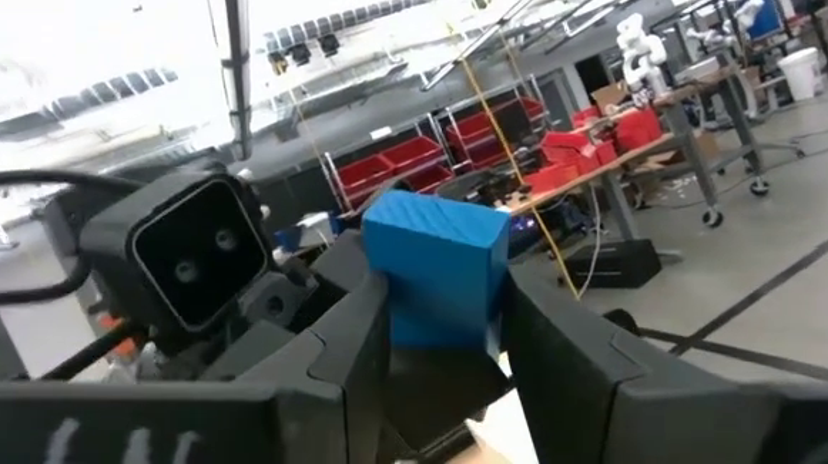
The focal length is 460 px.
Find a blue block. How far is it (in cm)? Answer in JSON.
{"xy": [433, 238], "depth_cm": 9.0}
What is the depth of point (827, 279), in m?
2.03
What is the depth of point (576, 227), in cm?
371.5
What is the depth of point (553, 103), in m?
4.66
